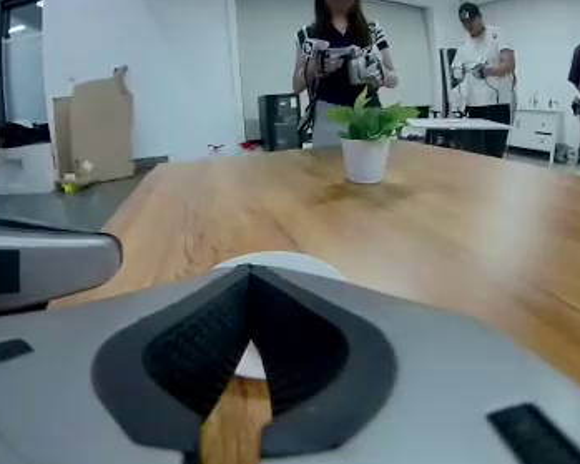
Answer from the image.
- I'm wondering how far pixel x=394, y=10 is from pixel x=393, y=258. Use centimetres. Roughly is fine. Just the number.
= 458
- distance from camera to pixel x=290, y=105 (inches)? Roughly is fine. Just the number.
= 96
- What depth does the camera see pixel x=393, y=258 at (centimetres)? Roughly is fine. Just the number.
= 31
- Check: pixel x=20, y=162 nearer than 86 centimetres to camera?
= No.
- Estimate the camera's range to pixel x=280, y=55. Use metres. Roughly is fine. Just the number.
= 2.68
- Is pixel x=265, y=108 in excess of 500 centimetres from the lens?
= No.
